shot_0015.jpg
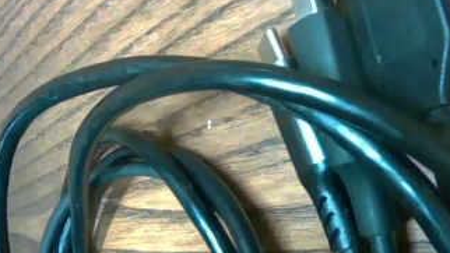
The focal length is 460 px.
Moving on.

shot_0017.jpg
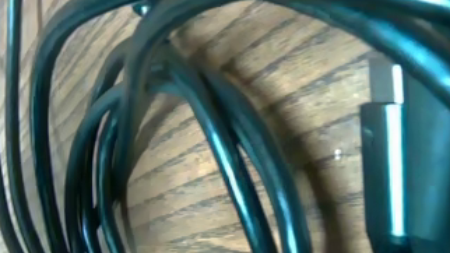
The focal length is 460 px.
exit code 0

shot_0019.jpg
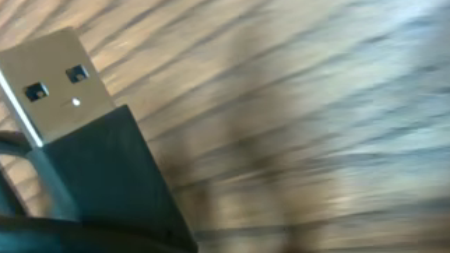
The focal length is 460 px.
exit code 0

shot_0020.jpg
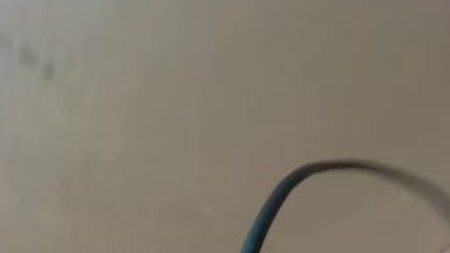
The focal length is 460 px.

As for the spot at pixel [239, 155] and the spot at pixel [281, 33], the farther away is the spot at pixel [239, 155].
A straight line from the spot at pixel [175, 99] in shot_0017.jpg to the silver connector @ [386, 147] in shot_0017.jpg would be 2.6 in long.
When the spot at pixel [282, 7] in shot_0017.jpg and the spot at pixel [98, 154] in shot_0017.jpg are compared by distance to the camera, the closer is the spot at pixel [282, 7] in shot_0017.jpg.
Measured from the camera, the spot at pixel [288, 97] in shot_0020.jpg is 19.0 in away.
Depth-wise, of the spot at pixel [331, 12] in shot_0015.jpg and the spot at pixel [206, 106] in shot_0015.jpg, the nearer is the spot at pixel [331, 12] in shot_0015.jpg.
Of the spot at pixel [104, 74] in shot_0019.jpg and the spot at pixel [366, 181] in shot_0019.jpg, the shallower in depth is the spot at pixel [366, 181] in shot_0019.jpg.
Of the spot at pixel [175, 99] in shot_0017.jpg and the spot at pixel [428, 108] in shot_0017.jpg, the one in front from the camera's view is the spot at pixel [428, 108] in shot_0017.jpg.
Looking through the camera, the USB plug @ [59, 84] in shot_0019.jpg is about 3.2 in away.
